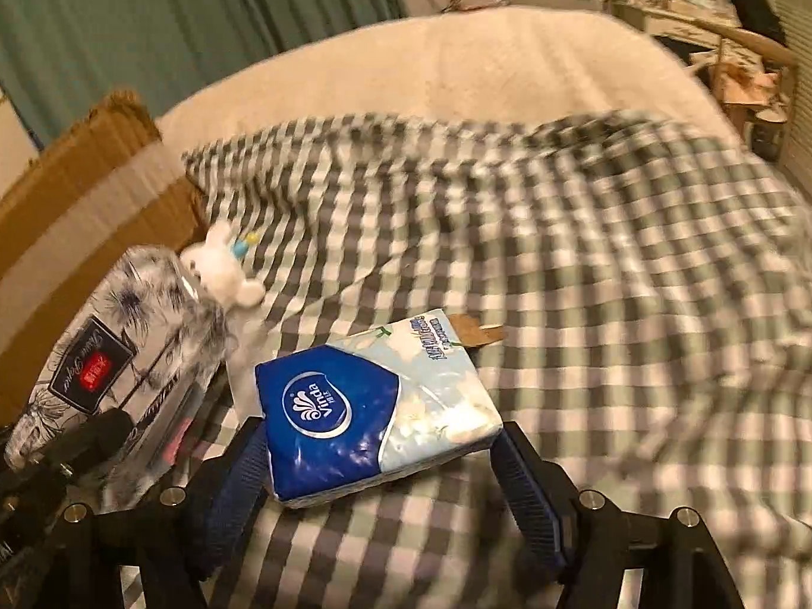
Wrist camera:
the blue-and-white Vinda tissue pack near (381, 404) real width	3in
